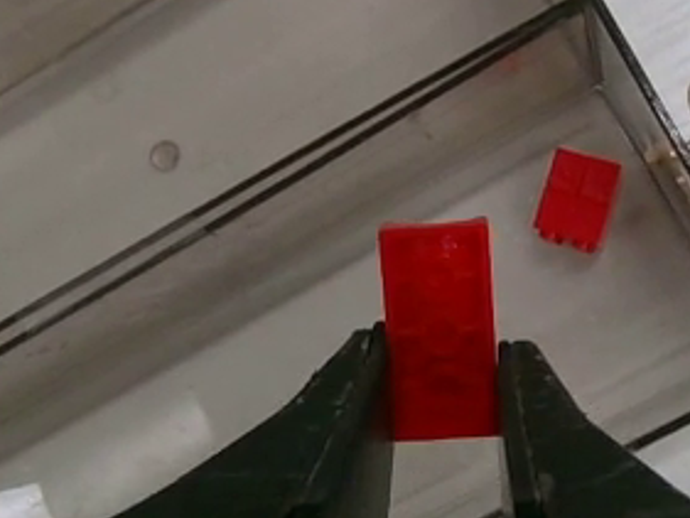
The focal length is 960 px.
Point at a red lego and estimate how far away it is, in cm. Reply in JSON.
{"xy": [438, 300], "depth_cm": 14.1}
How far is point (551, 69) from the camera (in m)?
0.24
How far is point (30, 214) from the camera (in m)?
0.26
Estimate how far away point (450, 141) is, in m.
0.24
